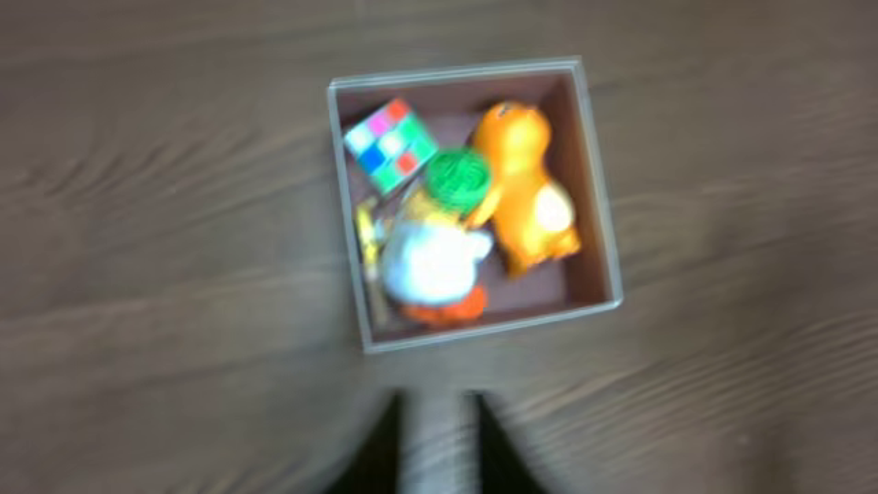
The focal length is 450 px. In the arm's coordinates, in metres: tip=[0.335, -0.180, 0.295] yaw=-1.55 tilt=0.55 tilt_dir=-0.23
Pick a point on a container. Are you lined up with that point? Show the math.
Container: at (568, 288)
Where the gripper would land: (387, 313)
Offset right in the picture ≈ 0.169 m
Offset up in the picture ≈ 0.023 m
Picture right, in the arm's axes = (cos(yaw), sin(yaw)) = (cos(-1.55), sin(-1.55)) = (0.021, -1.000)
Picture up, in the arm's axes = (-sin(yaw), cos(yaw)) = (1.000, 0.021)
Move = offset right × picture right + offset up × picture up = 0.169 × (0.021, -1.000) + 0.023 × (1.000, 0.021) = (0.027, -0.169) m
Target = tip + move = (0.335, -0.180) + (0.027, -0.169) = (0.362, -0.349) m
Length of the move = √(0.027² + (-0.169)²) = 0.171 m
Lined up (within 0.02 m)? 0.171 ≥ 0.02, so no
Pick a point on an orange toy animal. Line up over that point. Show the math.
Orange toy animal: at (528, 206)
Where the gripper would land: (387, 313)
Offset right in the picture ≈ 0.107 m
Offset up in the picture ≈ 0.088 m
Picture right, in the arm's axes = (cos(yaw), sin(yaw)) = (cos(-1.55), sin(-1.55)) = (0.021, -1.000)
Picture up, in the arm's axes = (-sin(yaw), cos(yaw)) = (1.000, 0.021)
Move = offset right × picture right + offset up × picture up = 0.107 × (0.021, -1.000) + 0.088 × (1.000, 0.021) = (0.090, -0.105) m
Target = tip + move = (0.335, -0.180) + (0.090, -0.105) = (0.425, -0.285) m
Length of the move = √(0.090² + (-0.105)²) = 0.138 m
Already lined up (within 0.02 m)? 0.138 ≥ 0.02, so no
